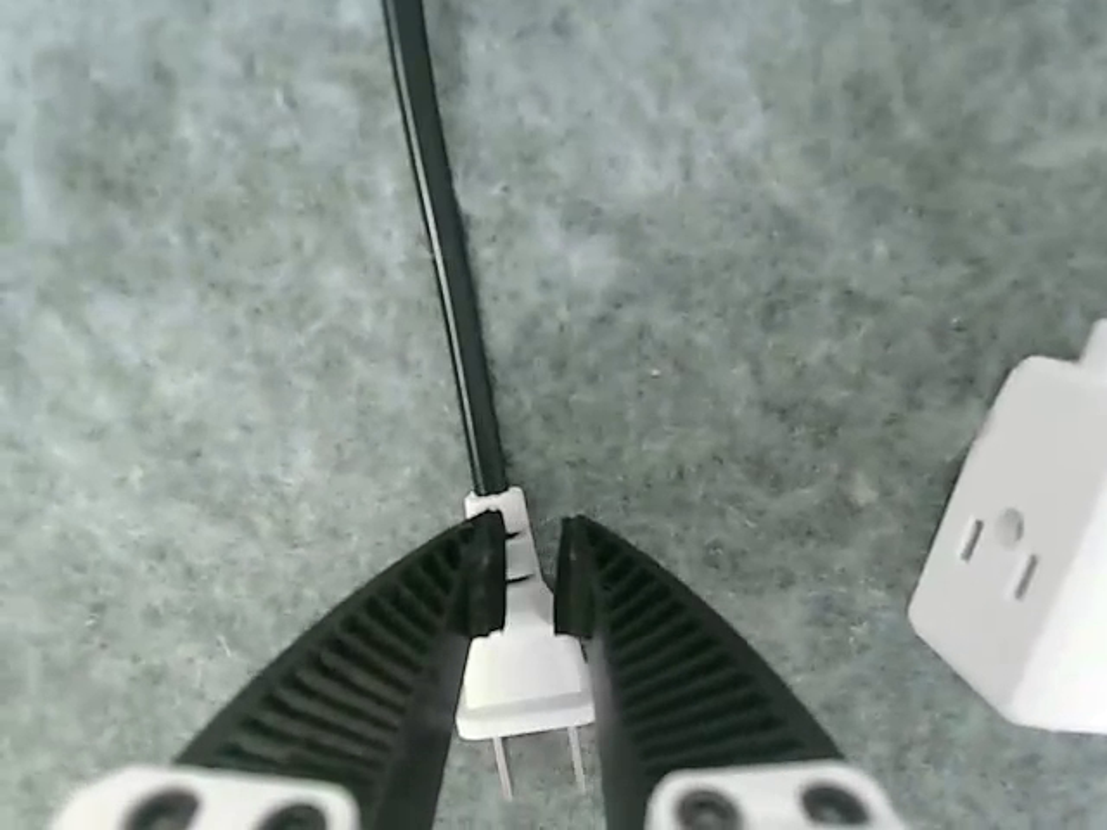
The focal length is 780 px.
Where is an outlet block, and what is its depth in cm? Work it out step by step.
Position in the image: (1019, 554)
Endpoints: (1007, 379), (1007, 718)
Size in pixels = 718 − 379 = 339 px
Real size ≈ 5.0 cm
Distance = focal length × real size ÷ size in pixels = 780 × 5.0 ÷ 339 = 11.5 cm
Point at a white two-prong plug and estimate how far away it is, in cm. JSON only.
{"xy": [516, 676], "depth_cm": 12.7}
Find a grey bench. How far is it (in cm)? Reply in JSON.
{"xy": [779, 261], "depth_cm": 11.9}
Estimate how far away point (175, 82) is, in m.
0.109
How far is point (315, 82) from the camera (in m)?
0.110
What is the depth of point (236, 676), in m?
0.135
